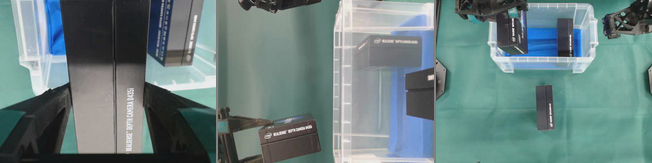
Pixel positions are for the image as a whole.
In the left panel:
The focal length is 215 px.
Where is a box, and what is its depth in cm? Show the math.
Position in the image: (106, 68)
Endpoints: (69, 76), (144, 76)
Size in the image = 144 - 69 = 75 px
Physical size: about 5.3 cm
Distance from the camera = focal length * physical size / size in the image = 215 * 5.3 / 75 = 15.2 cm
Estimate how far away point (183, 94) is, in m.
0.52
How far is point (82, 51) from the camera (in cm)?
14.2
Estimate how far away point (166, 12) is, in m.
0.34
